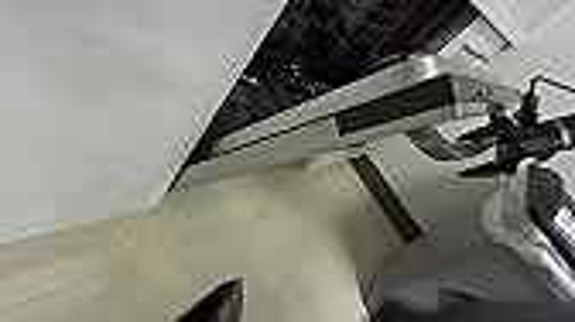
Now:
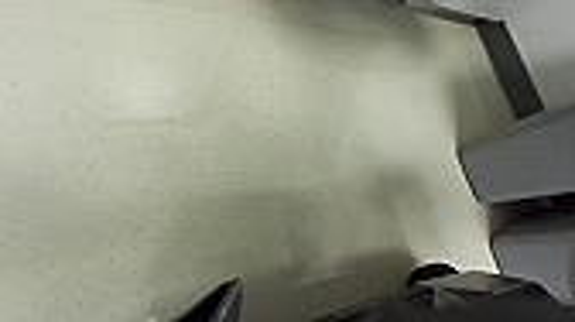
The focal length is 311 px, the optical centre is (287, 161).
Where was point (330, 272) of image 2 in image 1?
out of view
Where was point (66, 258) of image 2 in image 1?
out of view
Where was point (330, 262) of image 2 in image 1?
out of view
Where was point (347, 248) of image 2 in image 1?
out of view
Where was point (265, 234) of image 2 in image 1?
out of view
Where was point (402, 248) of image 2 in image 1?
out of view
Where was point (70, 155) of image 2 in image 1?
out of view
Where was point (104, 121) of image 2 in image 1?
out of view
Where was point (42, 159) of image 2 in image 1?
out of view
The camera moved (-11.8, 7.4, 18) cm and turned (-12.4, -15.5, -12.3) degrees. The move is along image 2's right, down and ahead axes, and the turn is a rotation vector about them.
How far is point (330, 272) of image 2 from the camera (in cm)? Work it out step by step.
Same point in image 1: out of view, so can't triangulate
Estimated depth ≈ 69.2 cm
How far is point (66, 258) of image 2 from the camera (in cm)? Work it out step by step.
Same point in image 1: out of view, so can't triangulate
Estimated depth ≈ 49.3 cm
